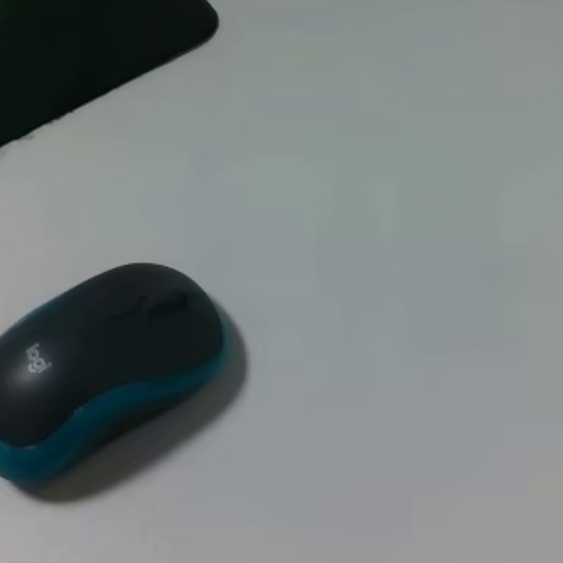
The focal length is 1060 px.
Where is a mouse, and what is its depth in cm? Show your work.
Position in the image: (92, 373)
Endpoints: (50, 300), (130, 431)
Apparent span = √((130 − 50)² + (431 − 300)²) = 153 px
Actual span ≈ 5.6 cm
Distance from the camera = focal length × actual span ÷ apparent span = 1060 × 5.6 ÷ 153 = 38.8 cm
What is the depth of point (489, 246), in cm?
43.1
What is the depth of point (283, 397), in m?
0.397
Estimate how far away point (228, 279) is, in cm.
43.1
